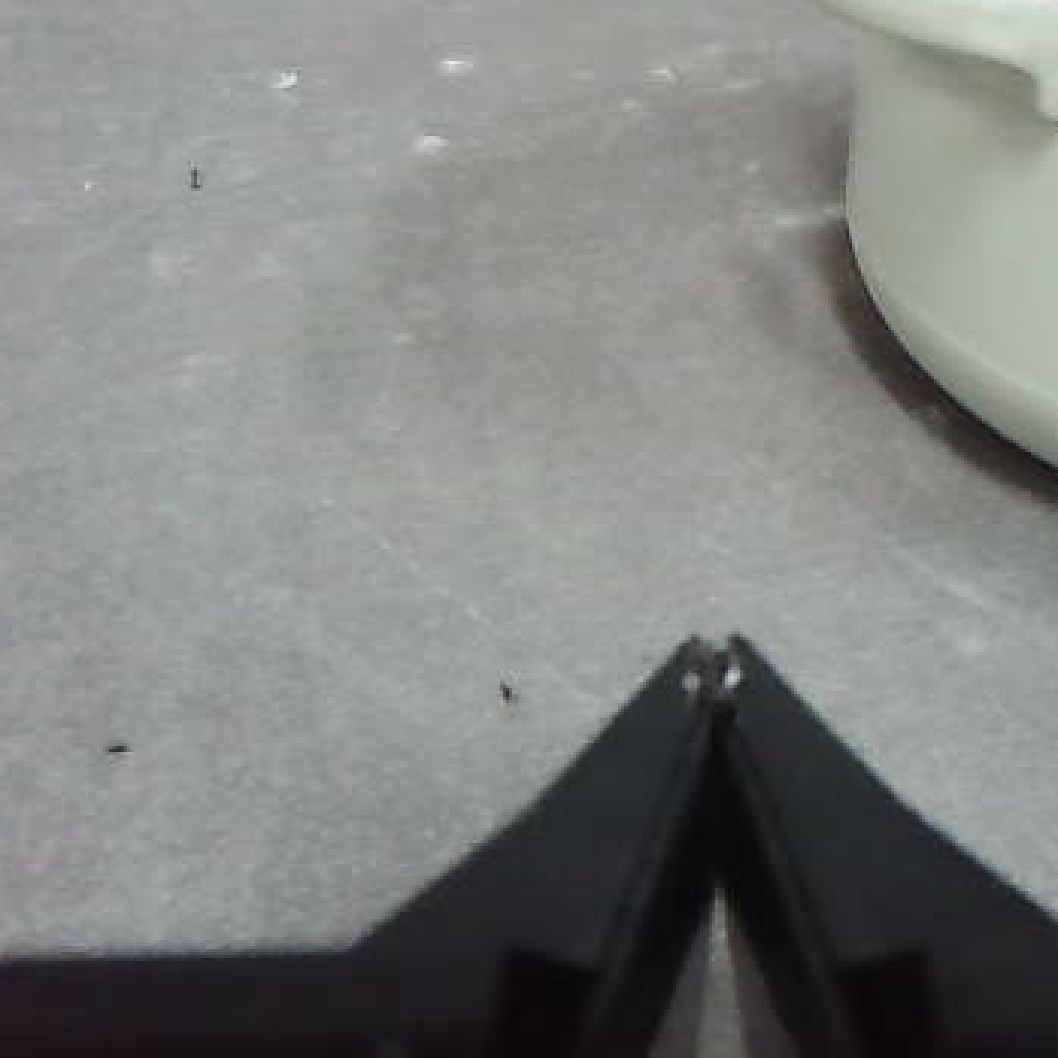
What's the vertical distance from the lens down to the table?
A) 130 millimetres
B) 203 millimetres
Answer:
B)
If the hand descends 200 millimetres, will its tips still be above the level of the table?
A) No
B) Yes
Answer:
A)
